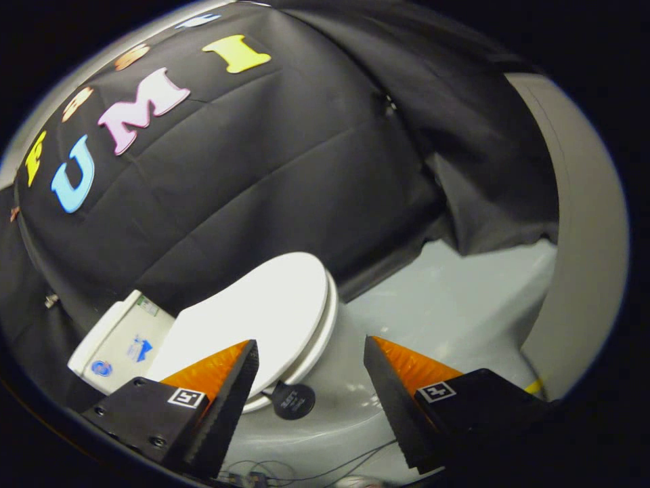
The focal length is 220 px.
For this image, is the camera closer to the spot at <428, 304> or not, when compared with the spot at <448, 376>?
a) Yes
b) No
b
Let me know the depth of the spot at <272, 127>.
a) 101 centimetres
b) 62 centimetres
b
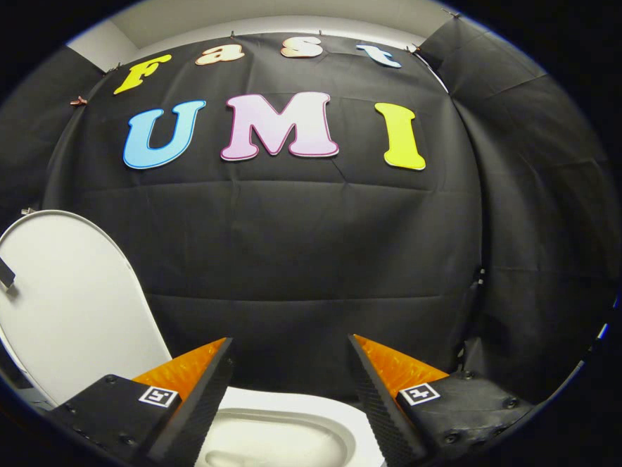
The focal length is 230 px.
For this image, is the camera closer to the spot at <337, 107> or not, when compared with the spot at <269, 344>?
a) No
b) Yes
a
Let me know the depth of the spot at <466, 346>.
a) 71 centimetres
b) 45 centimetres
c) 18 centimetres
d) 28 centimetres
a
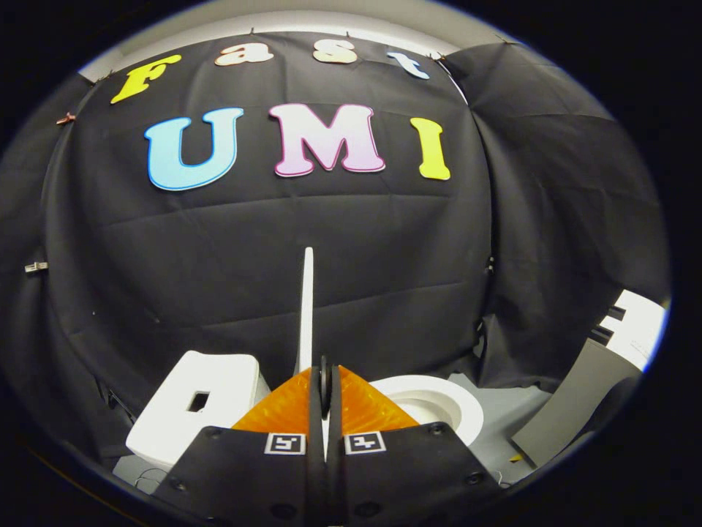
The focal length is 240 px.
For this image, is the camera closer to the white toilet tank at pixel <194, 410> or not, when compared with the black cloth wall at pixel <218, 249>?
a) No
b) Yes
b
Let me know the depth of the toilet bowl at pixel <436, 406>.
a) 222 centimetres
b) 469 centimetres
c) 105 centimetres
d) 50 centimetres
d
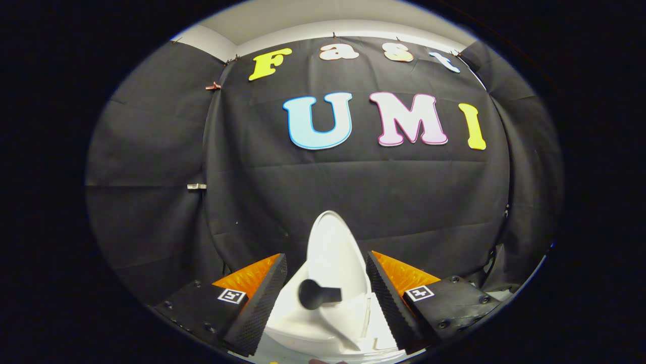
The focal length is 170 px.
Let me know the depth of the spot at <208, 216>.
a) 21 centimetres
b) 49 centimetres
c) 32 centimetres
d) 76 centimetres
d
